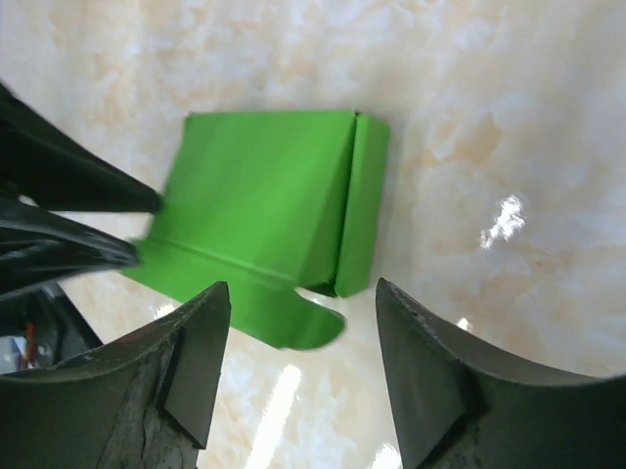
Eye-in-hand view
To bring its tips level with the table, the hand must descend 5.3 centimetres.
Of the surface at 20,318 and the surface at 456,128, the surface at 20,318 is higher.
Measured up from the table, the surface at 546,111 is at 0.0 centimetres.
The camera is 16.9 centimetres above the table.
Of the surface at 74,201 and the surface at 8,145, the surface at 74,201 is lower.
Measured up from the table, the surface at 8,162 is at 10.6 centimetres.
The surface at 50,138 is 9.6 centimetres above the table.
